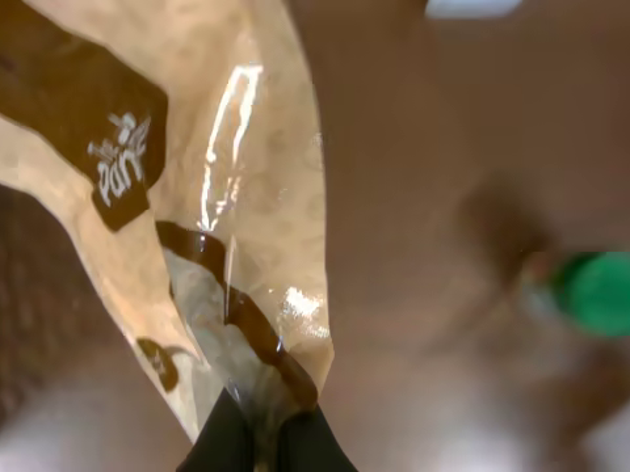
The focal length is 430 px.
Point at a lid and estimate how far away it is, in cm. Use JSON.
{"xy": [609, 287], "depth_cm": 33.5}
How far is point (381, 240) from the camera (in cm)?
41.9
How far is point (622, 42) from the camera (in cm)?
42.1
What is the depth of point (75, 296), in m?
0.414
